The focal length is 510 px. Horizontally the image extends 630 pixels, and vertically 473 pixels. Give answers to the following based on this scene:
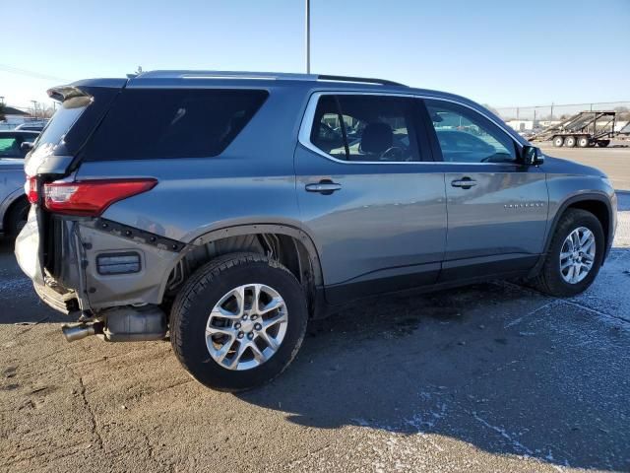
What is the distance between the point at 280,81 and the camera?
3320 millimetres

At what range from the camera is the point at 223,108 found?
313cm

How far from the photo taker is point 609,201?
16.1 ft

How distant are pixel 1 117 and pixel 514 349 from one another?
60452 mm

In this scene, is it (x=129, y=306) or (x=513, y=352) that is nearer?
(x=129, y=306)

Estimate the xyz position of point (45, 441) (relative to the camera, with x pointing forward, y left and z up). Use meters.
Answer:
(2.67, 1.42, -1.08)

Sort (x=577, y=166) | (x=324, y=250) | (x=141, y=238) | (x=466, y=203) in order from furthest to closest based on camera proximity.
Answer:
1. (x=577, y=166)
2. (x=466, y=203)
3. (x=324, y=250)
4. (x=141, y=238)

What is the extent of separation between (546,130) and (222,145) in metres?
42.2

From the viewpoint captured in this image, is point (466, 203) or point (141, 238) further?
point (466, 203)

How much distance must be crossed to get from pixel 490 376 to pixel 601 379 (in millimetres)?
713

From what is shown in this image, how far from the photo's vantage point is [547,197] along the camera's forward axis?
446 cm

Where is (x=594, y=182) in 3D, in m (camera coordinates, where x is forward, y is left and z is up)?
(4.76, -2.62, 0.50)

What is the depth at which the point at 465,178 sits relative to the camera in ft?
12.9

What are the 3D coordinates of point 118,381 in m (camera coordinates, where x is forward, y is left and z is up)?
(3.29, 1.27, -0.94)

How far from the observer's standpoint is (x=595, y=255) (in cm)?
493

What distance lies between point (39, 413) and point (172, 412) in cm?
76

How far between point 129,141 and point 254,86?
2.87 ft

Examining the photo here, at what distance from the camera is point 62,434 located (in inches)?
108

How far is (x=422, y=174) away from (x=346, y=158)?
2.08 feet

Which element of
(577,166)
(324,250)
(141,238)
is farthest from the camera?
(577,166)

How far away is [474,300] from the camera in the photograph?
4.79 metres

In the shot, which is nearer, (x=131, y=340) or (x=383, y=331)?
(x=131, y=340)

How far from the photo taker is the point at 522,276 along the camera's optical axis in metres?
4.63
